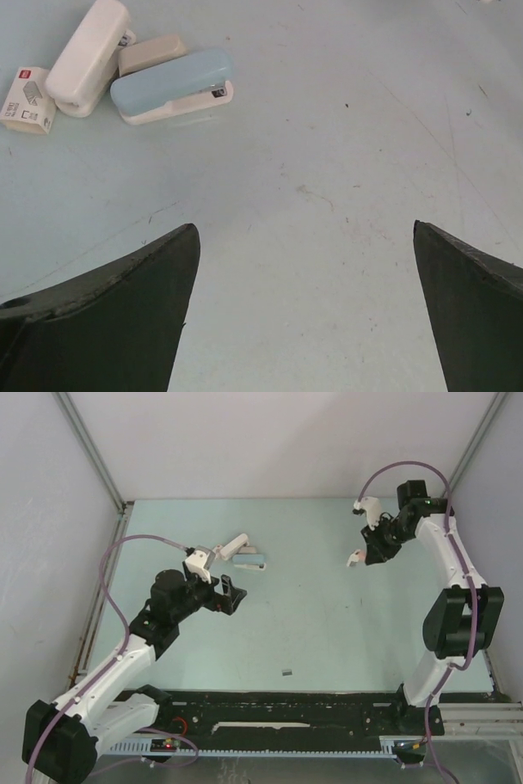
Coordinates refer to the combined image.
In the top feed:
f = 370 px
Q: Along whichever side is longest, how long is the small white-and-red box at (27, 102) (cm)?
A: 5.7cm
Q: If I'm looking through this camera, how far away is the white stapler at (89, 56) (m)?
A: 0.307m
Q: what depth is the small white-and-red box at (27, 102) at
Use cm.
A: 30.3cm
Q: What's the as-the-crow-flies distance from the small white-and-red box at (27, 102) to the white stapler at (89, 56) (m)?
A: 0.063m
